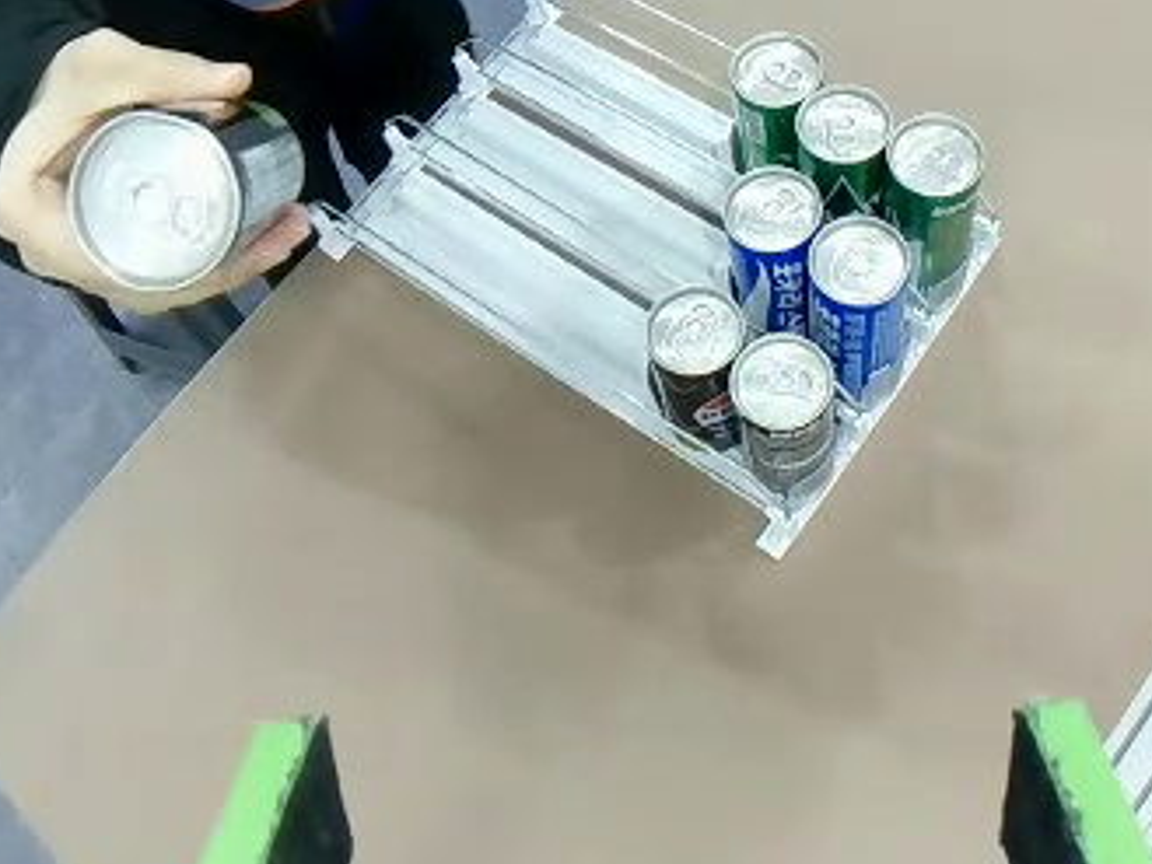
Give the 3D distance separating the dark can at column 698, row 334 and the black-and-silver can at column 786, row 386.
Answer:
5 centimetres
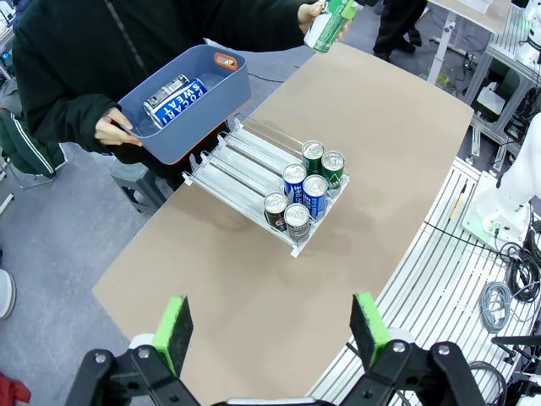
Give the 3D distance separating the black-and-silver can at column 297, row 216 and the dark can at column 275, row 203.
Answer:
6 centimetres
